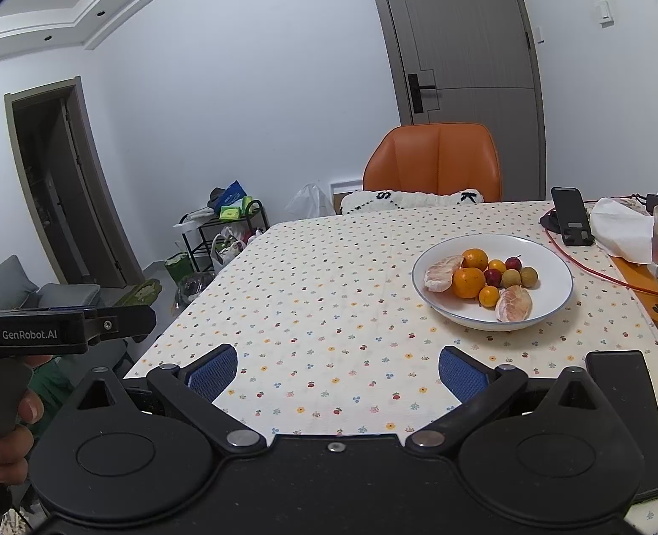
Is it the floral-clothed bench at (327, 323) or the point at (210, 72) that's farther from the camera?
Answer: point at (210, 72)
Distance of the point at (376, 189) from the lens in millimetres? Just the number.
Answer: 1020
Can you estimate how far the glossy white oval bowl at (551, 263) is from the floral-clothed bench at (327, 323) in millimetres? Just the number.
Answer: 306
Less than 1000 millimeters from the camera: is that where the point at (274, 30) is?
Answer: Nope
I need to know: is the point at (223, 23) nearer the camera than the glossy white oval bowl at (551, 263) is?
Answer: Nope
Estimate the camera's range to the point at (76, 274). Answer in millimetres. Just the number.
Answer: 2782
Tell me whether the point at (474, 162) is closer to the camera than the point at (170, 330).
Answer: Nope
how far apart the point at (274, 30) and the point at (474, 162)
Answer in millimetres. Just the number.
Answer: 1540
